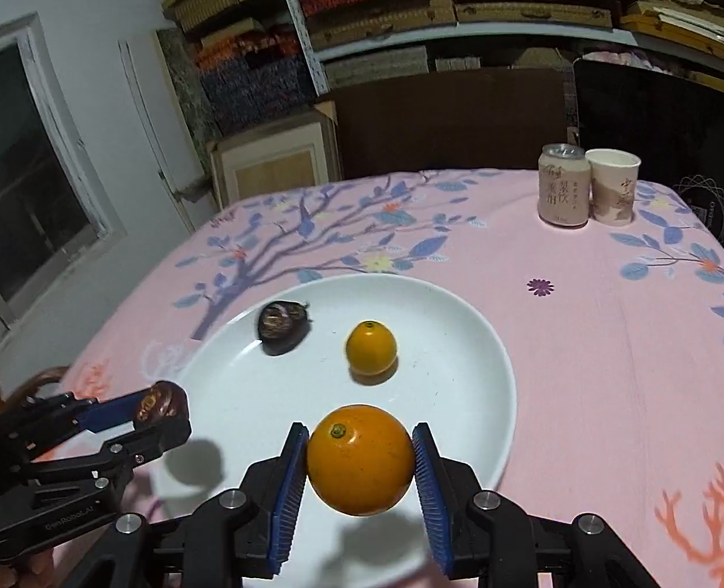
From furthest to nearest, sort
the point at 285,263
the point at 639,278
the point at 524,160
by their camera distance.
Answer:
1. the point at 524,160
2. the point at 285,263
3. the point at 639,278

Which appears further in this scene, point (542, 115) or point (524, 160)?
point (524, 160)

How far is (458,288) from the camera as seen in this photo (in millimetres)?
330

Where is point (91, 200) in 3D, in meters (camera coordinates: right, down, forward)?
(-1.092, -0.429, 1.114)

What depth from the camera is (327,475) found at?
0.097 metres

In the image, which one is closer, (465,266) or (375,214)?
(465,266)

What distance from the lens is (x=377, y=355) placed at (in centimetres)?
24.0

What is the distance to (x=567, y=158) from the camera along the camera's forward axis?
0.333 m

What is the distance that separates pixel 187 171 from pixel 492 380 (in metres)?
1.666

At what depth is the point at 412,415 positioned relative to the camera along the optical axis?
0.224 metres

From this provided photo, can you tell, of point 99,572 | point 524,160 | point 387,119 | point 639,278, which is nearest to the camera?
point 99,572

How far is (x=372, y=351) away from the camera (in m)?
0.240

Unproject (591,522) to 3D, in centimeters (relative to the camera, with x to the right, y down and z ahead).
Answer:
(5.2, 4.8, 5.4)

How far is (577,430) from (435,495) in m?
0.169

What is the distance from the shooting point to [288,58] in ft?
4.087

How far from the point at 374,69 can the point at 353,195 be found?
2.976ft

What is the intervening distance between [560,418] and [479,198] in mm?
346

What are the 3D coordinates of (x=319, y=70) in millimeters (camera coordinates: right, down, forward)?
(-162, -889, 1197)

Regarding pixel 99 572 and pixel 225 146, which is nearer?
pixel 99 572

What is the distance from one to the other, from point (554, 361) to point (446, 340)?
0.085 meters

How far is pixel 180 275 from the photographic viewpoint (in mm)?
506

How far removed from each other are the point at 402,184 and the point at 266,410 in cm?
42.5

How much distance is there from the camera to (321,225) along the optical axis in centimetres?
51.1
